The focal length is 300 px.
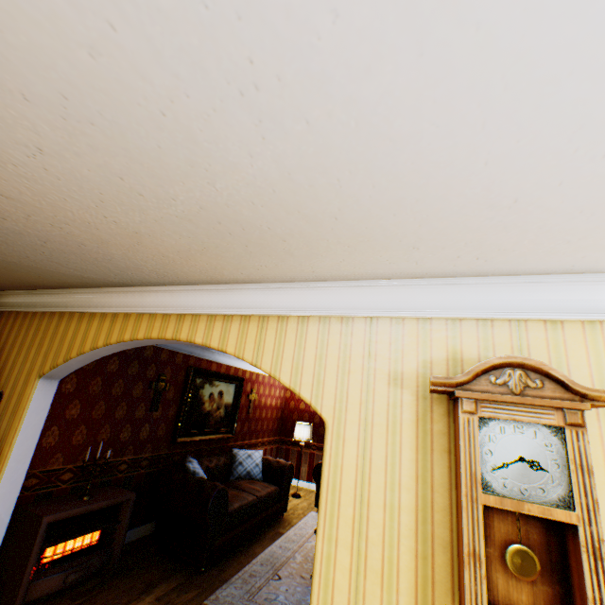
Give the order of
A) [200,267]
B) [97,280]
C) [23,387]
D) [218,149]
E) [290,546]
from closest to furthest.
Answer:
[218,149] → [200,267] → [97,280] → [23,387] → [290,546]

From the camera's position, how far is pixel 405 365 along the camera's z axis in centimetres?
183

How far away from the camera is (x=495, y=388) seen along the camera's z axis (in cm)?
135

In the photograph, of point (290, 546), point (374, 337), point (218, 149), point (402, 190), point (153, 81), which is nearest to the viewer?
point (153, 81)

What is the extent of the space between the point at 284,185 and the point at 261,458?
6.98 meters

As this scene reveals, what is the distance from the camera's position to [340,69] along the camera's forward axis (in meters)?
0.75

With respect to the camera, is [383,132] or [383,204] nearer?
[383,132]

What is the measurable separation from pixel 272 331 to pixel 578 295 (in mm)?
1798

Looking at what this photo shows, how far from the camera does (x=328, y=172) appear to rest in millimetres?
1093

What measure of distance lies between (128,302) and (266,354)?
1546 mm

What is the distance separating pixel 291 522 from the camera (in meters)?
6.27

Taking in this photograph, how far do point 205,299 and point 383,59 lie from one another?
209 centimetres

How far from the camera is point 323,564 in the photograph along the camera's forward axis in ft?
5.39

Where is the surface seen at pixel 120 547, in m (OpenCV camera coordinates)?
(-2.44, 3.29, 4.06)

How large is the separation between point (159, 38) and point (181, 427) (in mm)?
6125

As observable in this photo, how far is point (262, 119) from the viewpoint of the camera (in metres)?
0.92

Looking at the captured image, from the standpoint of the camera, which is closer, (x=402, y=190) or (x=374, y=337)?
(x=402, y=190)

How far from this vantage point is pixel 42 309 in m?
3.29

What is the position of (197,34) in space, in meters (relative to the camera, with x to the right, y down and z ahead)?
(-0.25, -0.64, 0.72)

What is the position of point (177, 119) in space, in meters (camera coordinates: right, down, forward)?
(-0.40, -0.58, 0.95)

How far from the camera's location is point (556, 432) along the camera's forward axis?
1243 millimetres

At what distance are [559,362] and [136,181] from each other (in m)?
2.21

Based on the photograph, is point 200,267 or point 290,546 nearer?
point 200,267
